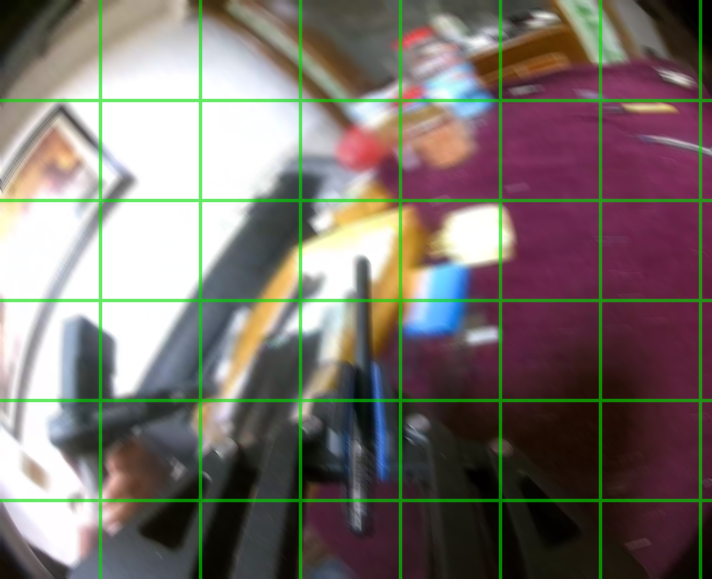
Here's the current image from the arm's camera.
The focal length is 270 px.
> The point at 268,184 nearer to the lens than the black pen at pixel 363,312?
no
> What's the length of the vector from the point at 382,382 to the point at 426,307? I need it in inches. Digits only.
4.6
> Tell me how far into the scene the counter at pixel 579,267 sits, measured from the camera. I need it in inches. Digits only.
5.7
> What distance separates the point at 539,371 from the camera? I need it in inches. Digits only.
5.1
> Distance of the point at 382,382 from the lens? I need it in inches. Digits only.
4.0
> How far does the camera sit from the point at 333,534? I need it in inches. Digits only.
5.4
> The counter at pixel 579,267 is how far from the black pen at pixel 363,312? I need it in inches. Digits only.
6.1
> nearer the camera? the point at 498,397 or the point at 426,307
point at 498,397
